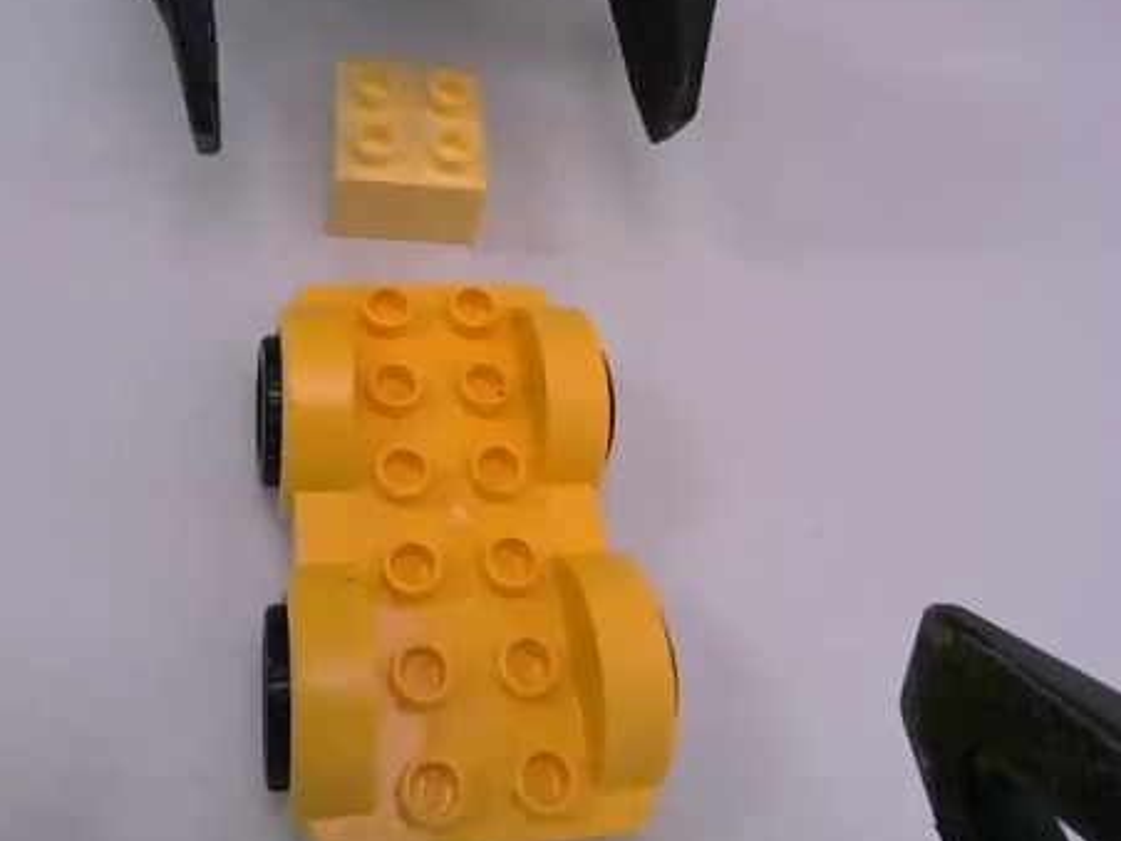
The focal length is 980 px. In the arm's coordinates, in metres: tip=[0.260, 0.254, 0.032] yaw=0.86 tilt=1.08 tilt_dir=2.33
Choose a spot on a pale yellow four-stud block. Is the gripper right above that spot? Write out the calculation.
Pale yellow four-stud block: at (405, 162)
Where the gripper would land: (376, 762)
Error right in the image ≈ 0.003 m
Error up in the image ≈ 0.116 m
Image right, in the arm's axes = (cos(yaw), sin(yaw)) = (cos(0.86), sin(0.86)) = (0.652, 0.758)
Image up, in the arm's axes = (-sin(yaw), cos(yaw)) = (-0.758, 0.652)
Move = error right * image right + error up * image up = 0.003 * (0.652, 0.758) + 0.116 * (-0.758, 0.652) = (-0.086, 0.078) m
New position = tip + move = (0.260, 0.254) + (-0.086, 0.078) = (0.174, 0.332) m
Length of the move = sqrt((-0.086)^2 + 0.078^2) = 0.116 m
Lined up (within 0.02 m)? 0.116 >= 0.02, so no
